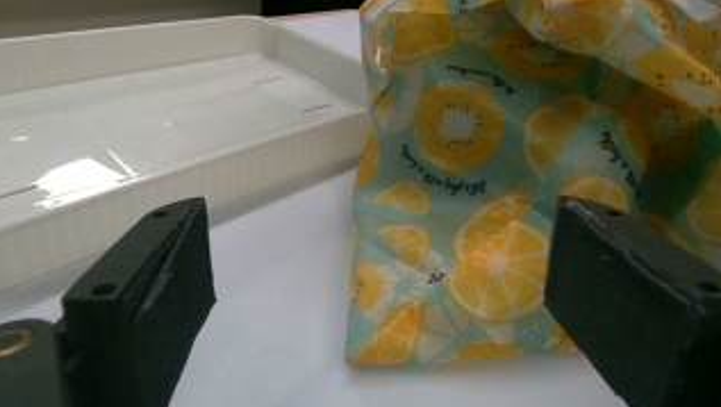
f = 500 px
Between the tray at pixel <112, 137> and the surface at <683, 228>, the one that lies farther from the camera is the tray at pixel <112, 137>.
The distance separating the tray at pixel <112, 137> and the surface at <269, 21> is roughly 8 in.
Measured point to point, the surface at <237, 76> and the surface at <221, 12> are 63 in apart.
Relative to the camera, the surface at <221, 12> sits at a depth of 73 in.
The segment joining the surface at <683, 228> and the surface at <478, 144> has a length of 4 in.
